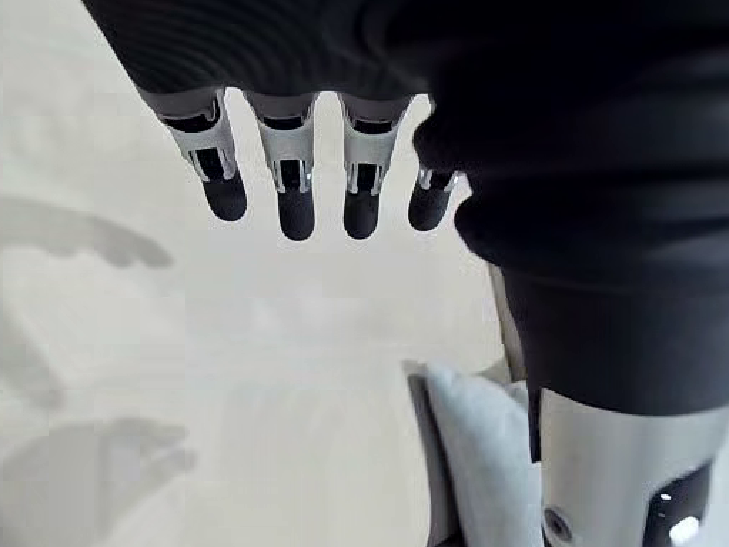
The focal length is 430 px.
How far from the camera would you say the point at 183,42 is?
81 millimetres

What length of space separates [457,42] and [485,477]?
16.12 inches

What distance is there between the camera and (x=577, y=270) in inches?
2.48

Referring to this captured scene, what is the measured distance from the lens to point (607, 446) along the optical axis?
0.244ft

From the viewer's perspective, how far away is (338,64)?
8.4cm

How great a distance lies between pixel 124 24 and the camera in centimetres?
7.8

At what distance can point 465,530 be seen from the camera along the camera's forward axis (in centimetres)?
38.2

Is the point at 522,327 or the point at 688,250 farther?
the point at 522,327

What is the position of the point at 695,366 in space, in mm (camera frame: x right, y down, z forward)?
(51, 14, 64)

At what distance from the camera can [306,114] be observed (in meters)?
0.142

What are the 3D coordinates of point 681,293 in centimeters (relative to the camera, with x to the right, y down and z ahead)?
(4.4, 0.3, 5.9)

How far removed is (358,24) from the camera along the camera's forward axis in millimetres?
69

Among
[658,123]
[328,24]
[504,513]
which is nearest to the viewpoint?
[658,123]

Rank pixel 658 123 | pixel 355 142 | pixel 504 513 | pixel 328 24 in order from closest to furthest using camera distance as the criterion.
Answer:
1. pixel 658 123
2. pixel 328 24
3. pixel 355 142
4. pixel 504 513

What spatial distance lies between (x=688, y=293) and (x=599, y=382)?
2.1 cm

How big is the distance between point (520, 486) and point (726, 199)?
16.18 inches

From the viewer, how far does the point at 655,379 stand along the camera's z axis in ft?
0.219

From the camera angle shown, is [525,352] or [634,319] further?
[525,352]

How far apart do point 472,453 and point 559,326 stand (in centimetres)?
36.5

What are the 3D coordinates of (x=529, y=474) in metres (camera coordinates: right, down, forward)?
(0.158, 0.192, 0.401)

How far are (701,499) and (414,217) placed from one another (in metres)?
0.120

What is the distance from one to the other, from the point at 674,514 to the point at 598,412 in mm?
25
